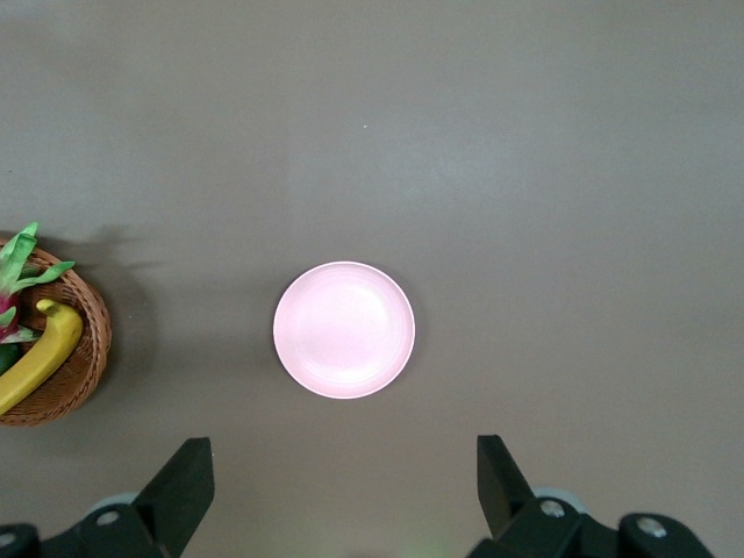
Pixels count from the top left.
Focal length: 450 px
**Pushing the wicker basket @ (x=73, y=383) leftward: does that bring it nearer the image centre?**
no

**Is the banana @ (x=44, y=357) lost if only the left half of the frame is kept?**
no

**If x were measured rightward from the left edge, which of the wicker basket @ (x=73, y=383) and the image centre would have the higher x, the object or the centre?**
the centre

